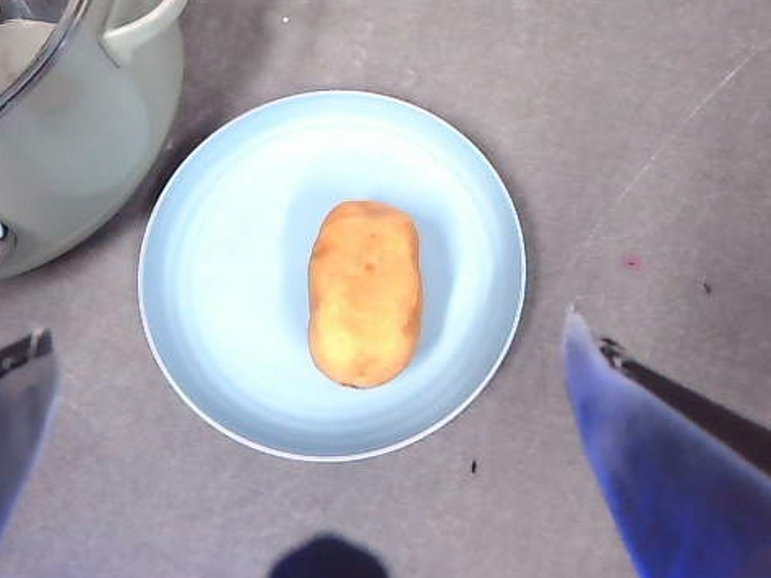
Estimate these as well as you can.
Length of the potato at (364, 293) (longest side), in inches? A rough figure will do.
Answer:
Roughly 3 inches.
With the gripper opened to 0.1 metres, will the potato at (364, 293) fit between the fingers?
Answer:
Yes.
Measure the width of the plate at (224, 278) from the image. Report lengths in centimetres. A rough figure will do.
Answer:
Roughly 20 centimetres.
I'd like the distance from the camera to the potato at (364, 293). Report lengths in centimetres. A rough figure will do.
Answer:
Roughly 34 centimetres.
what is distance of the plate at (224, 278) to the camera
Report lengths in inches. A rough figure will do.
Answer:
Roughly 16 inches.
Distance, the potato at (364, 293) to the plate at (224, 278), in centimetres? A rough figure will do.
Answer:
Roughly 10 centimetres.
